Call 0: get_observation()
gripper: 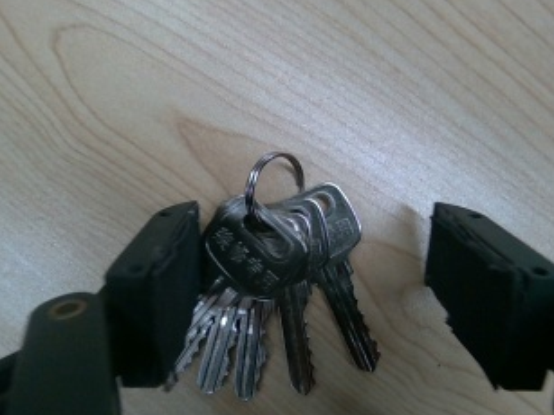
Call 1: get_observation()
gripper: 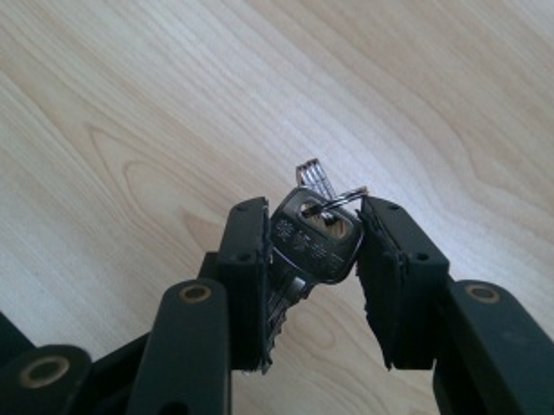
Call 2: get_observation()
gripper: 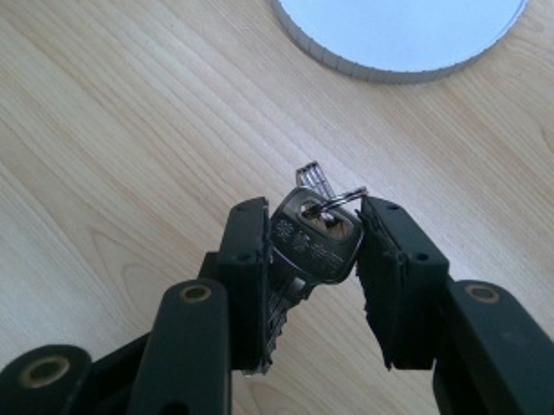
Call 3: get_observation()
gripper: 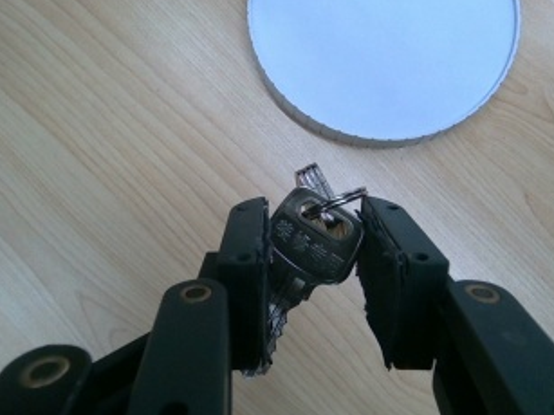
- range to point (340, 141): 24.4 cm
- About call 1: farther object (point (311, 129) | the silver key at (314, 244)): Point (311, 129)
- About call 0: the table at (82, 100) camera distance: 10.8 cm
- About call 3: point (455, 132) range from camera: 24.5 cm
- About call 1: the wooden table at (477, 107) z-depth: 21.5 cm
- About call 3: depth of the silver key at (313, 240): 9.3 cm
